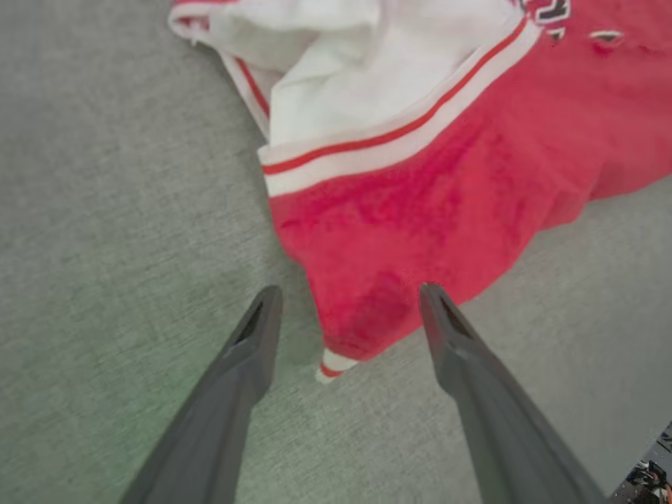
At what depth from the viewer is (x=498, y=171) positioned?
0.483ft

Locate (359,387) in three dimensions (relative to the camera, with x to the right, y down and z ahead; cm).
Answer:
(0.9, 5.3, 13.6)

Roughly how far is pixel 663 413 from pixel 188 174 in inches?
12.51

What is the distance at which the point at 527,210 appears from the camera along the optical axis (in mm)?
143

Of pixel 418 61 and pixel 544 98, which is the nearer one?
pixel 418 61

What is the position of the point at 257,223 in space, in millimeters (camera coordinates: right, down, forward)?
(-29, -11, 131)

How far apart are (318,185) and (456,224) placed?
58 millimetres

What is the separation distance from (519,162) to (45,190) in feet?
0.599

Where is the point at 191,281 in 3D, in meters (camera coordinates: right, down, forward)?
(-0.050, 0.010, 0.123)

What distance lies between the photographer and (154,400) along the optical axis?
116 millimetres

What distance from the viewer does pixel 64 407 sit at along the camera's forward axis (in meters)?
0.109

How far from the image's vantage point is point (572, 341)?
0.575 feet

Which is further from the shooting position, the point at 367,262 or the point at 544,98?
the point at 544,98

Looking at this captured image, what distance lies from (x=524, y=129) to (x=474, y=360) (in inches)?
5.28

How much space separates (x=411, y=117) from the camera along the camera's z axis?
12.9 cm

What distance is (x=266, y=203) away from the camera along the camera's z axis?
133 millimetres

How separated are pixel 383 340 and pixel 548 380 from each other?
0.106m

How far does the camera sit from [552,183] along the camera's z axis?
147 mm

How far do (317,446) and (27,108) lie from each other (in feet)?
0.513

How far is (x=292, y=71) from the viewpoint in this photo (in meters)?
0.115
